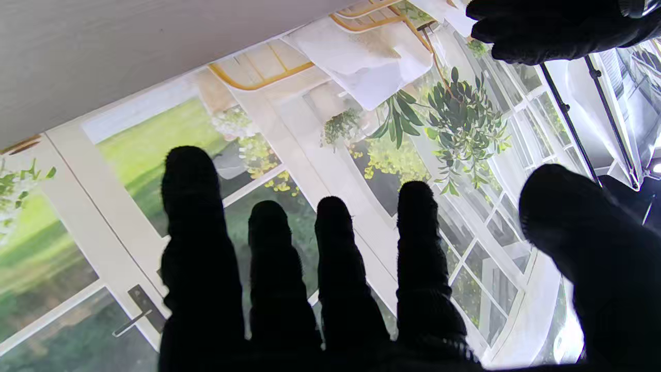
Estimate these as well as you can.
what is distance of the spot at column 524, row 130 to the camera
Tell me briefly. It's about 91.8 centimeters away.
Is the spot at column 307, row 137 located more distant from the camera compared to the spot at column 464, row 137? no
Can you tell how much farther the camera is from the spot at column 575, row 332 than from the spot at column 507, row 355? Tell me briefly. Roughly 13.4 centimeters farther from the camera.
Of the spot at column 455, row 213 and the spot at column 142, row 135, which one is farther from the camera? Tell me briefly. Farther: the spot at column 455, row 213
Give the 3D distance separating the spot at column 464, row 137 and the spot at column 455, row 213. Tell me briefly. Roughly 21.9 centimeters.
